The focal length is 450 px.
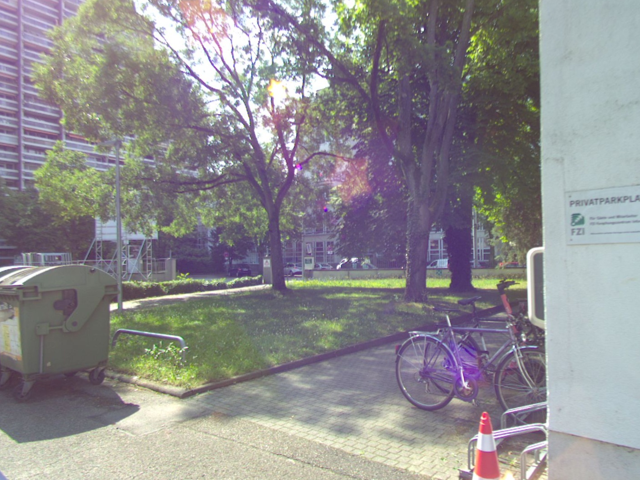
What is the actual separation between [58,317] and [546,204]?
65.7 feet

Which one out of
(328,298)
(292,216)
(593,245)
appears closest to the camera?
(328,298)

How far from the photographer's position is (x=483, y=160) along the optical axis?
1451cm

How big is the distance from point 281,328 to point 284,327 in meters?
0.15

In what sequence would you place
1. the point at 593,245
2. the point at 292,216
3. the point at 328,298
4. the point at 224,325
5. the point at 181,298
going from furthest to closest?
1. the point at 593,245
2. the point at 181,298
3. the point at 292,216
4. the point at 328,298
5. the point at 224,325

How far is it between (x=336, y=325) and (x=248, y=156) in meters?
11.1

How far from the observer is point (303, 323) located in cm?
950

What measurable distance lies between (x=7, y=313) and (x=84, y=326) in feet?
4.92

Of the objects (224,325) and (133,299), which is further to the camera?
(224,325)

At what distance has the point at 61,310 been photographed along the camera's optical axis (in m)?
4.30

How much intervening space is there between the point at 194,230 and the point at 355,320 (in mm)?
15483

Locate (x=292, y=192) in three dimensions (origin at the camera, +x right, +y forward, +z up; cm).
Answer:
(-119, 2047, 206)

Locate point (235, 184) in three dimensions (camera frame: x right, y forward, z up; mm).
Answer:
(-3605, 19915, 2323)

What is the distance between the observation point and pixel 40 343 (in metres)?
4.41

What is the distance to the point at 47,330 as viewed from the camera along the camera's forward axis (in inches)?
172

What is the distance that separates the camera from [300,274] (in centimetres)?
1713

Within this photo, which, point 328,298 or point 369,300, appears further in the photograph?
point 328,298

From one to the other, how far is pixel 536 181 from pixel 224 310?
1473 centimetres

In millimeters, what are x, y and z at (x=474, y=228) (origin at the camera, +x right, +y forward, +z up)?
(6296, 18131, 441)

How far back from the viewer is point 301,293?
1676cm

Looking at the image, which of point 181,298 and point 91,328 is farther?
point 181,298

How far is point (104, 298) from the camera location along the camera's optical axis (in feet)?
14.8

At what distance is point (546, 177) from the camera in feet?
58.6
